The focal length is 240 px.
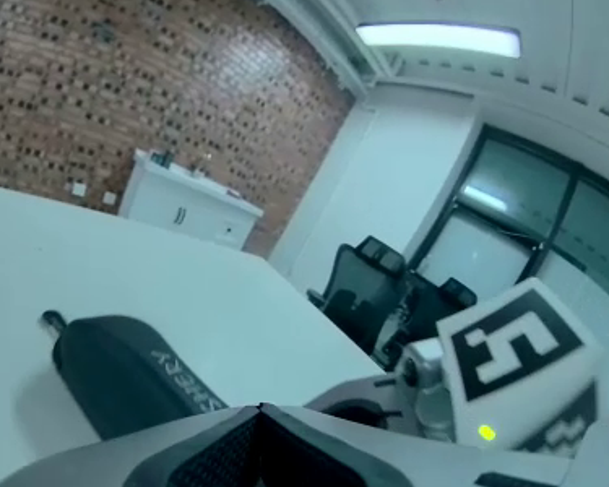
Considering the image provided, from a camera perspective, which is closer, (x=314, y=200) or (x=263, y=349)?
(x=263, y=349)

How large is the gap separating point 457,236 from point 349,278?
52.89 inches

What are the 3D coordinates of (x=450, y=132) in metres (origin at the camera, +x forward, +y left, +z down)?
(2.097, -1.325, -1.014)

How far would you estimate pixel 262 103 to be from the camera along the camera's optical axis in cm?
209.1

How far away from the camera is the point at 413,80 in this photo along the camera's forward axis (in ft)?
7.46

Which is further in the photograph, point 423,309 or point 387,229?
point 387,229

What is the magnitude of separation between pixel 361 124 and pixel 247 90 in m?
1.30

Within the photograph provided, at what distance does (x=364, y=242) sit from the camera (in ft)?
5.13

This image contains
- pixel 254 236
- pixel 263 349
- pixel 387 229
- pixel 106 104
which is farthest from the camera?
pixel 254 236

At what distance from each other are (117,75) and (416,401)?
2.14 m

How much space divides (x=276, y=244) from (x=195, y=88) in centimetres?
183.6

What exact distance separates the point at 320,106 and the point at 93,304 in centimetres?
280.1

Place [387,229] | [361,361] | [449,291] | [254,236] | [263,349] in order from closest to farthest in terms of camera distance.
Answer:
[263,349] → [361,361] → [449,291] → [387,229] → [254,236]

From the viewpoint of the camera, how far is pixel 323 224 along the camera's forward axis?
8.614 ft

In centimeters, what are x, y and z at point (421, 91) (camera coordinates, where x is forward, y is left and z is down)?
(234.4, -122.0, -155.2)

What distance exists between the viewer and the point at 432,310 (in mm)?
1852

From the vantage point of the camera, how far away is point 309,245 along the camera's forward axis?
8.713ft

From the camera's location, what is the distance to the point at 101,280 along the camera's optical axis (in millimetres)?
223

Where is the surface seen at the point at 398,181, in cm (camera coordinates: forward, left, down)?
(227.9, -86.5, -57.9)

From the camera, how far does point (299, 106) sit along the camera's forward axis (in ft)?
7.75

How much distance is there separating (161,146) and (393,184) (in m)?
2.00

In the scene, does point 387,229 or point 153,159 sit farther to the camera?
point 387,229

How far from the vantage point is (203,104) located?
5.793ft
